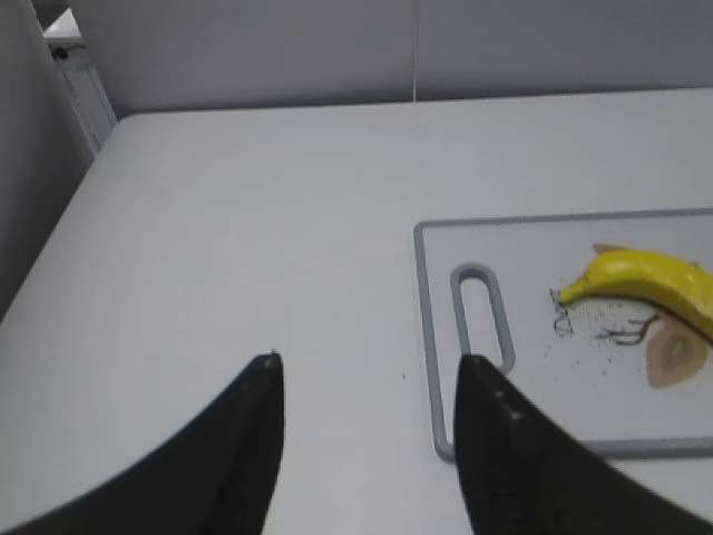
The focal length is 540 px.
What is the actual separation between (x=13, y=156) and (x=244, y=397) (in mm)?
600

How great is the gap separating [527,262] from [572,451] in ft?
1.391

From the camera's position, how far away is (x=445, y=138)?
2.072ft

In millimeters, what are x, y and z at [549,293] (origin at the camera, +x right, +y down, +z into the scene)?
(159, 36, 461)

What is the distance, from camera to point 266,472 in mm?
105

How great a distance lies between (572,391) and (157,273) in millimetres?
369

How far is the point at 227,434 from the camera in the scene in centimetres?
8.5

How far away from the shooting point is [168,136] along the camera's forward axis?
666mm

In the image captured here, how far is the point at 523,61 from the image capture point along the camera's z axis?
2.199ft

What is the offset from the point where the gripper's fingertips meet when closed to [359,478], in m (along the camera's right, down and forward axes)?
(-0.003, 0.121, 0.251)

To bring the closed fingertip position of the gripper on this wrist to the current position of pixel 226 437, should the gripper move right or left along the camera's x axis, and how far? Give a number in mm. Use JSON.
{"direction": "left", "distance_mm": 23}

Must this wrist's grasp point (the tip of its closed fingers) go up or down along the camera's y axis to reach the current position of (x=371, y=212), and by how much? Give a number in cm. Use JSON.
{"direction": "up", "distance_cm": 7.2}

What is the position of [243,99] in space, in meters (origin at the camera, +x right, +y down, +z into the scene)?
(-0.151, -0.196, 0.708)

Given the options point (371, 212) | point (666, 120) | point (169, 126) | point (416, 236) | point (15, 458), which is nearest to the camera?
point (15, 458)

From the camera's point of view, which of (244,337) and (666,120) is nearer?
(244,337)

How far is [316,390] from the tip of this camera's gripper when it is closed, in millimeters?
309

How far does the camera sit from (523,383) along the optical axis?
0.406 metres

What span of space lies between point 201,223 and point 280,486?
0.284 m

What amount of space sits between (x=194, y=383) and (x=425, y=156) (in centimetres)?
34.3

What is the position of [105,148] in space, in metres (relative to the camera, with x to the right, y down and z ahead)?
(-0.303, -0.122, 0.656)

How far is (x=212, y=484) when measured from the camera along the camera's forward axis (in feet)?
0.236

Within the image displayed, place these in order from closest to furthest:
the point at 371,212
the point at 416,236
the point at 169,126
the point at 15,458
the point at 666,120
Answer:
the point at 15,458, the point at 416,236, the point at 371,212, the point at 666,120, the point at 169,126

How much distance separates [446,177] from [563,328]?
21.4cm

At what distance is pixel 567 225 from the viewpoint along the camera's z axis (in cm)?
51.5

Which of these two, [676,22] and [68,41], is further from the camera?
[68,41]

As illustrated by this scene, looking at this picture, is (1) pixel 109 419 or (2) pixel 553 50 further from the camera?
(2) pixel 553 50

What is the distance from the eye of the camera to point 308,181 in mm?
593
